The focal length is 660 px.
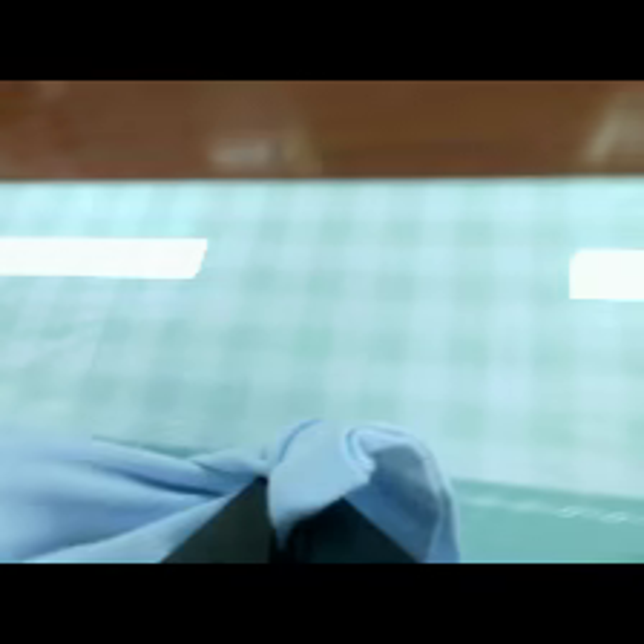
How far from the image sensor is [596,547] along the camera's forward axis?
0.532 metres

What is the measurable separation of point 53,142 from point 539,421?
73.5 cm

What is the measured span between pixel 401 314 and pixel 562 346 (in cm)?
15.6

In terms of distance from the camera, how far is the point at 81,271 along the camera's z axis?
2.633 feet

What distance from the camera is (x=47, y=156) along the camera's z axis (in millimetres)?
913

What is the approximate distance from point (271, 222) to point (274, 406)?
0.234 metres

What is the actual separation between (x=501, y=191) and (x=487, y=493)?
338 millimetres

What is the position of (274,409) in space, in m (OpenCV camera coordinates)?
(-0.005, 0.052, 0.660)

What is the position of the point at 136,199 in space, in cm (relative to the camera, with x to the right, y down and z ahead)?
(-18.2, -20.1, 83.6)

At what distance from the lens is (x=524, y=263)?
26.47 inches

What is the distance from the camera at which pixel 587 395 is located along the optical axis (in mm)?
594

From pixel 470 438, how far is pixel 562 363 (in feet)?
0.372

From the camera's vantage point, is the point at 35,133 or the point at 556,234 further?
the point at 35,133

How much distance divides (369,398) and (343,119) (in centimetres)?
38.1

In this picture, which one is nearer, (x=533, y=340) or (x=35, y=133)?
(x=533, y=340)

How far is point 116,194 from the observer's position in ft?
2.785

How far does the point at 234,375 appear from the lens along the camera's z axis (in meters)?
0.689

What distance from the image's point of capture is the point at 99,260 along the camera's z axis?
0.804 meters

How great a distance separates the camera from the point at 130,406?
701mm

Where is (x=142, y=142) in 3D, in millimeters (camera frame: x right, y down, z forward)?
(-184, -289, 884)
